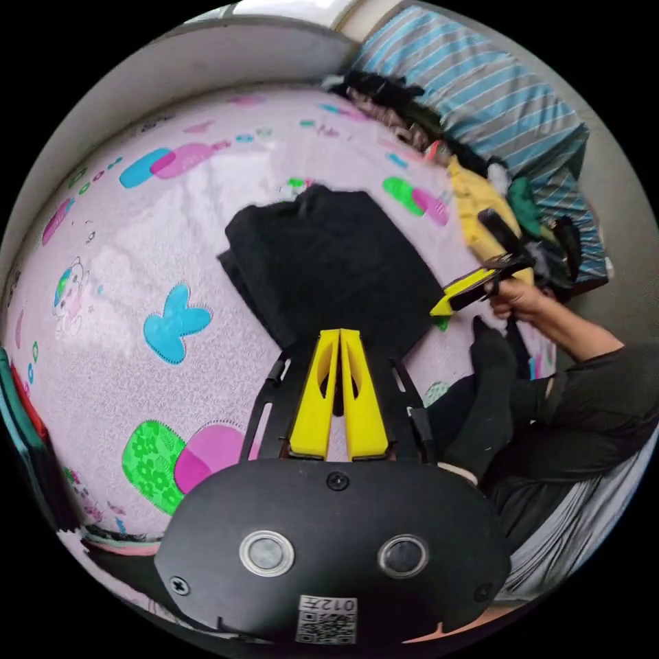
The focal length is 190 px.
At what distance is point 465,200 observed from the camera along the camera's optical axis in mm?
529

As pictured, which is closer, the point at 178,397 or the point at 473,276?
the point at 178,397

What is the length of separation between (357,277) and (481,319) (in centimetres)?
33.6

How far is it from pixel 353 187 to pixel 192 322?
0.411 meters

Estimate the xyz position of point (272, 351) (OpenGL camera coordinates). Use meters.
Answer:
(-0.077, -0.022, -0.240)

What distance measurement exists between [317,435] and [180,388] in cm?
22.7

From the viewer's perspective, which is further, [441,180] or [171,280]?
[441,180]

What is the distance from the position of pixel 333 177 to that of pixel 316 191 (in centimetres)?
15.6

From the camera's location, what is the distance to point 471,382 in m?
0.334

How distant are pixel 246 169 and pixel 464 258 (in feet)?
1.915

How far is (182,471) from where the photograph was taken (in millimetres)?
170

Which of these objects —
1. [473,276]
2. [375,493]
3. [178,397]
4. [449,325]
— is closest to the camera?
[375,493]

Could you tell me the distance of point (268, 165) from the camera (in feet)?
0.986

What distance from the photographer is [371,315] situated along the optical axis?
0.255 metres

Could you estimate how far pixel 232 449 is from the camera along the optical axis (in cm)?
19.9

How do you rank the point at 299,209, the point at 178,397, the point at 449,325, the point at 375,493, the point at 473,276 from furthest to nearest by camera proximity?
the point at 449,325 → the point at 473,276 → the point at 299,209 → the point at 178,397 → the point at 375,493

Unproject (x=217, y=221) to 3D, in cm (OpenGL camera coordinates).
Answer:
(-18.5, 18.1, -24.7)

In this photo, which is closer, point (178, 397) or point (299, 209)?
point (178, 397)

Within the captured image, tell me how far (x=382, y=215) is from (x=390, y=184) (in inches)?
8.72

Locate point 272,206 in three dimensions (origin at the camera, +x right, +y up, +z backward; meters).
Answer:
(-0.077, 0.165, -0.211)

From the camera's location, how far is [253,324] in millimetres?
239

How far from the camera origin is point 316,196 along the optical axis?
0.833 feet

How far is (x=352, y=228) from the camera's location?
26.8 centimetres
